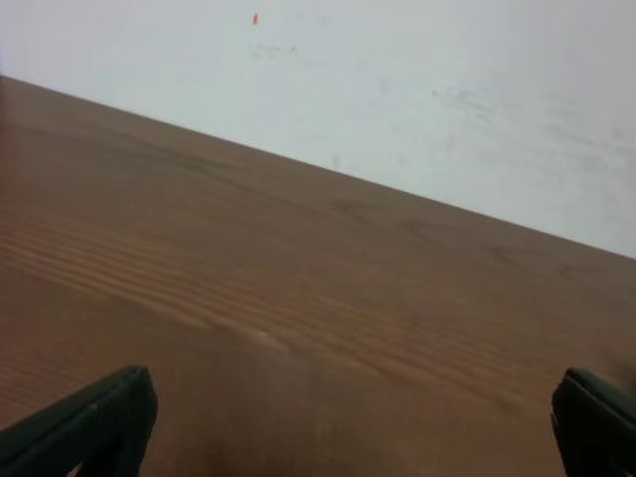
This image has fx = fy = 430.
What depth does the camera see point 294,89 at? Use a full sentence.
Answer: The estimated depth of point 294,89 from the camera is 58.8 centimeters.
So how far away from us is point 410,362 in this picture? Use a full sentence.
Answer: Point 410,362 is at a depth of 33.7 centimeters.
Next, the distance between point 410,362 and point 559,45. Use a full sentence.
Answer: Point 410,362 and point 559,45 sit about 42.9 centimeters from each other.
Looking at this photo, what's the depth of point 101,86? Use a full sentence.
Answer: Along the camera's viewing axis, point 101,86 is 64.1 centimeters out.
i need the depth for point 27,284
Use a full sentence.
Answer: The estimated depth of point 27,284 from the camera is 32.8 centimeters.
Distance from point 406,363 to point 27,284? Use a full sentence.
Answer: The distance from point 27,284 to point 406,363 is 28.9 centimeters.
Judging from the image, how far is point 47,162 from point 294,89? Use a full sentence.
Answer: Point 47,162 and point 294,89 sit about 30.5 centimeters from each other.
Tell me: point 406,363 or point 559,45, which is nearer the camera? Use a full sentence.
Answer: Point 406,363 and point 559,45 differ in depth, and the closer of them is point 406,363.
